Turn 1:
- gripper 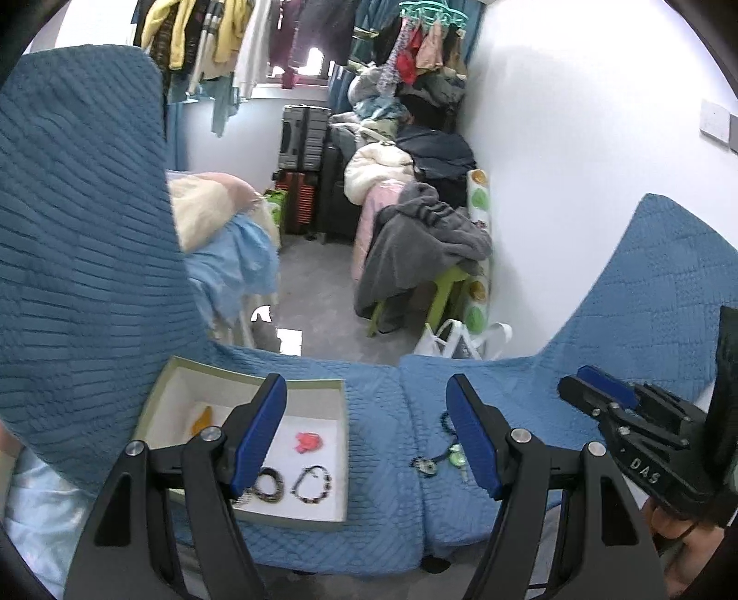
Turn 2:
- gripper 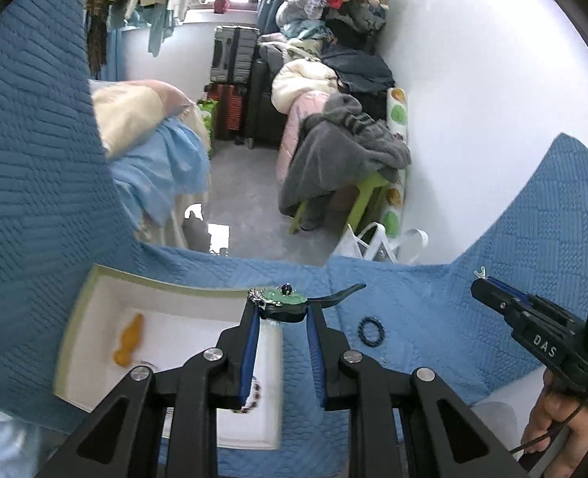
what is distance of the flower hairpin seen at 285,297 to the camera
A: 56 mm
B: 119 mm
B
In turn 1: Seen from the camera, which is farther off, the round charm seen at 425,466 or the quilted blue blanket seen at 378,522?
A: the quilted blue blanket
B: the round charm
B
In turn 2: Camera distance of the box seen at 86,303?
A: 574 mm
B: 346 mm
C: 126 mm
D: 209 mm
D
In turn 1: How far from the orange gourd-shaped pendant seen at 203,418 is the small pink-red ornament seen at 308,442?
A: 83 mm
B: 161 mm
B
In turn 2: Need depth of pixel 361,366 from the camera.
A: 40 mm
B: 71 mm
B
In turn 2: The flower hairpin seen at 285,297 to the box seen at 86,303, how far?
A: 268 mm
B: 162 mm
A
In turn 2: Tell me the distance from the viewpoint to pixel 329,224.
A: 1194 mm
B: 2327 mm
A
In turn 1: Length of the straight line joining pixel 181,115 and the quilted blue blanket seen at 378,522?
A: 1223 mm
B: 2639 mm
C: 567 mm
B
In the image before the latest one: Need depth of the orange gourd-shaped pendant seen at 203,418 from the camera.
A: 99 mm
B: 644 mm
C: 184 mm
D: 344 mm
D
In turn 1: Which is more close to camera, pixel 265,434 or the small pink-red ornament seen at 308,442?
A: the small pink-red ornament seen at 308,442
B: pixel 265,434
B
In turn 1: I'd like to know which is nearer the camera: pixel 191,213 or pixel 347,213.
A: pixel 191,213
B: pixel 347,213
A
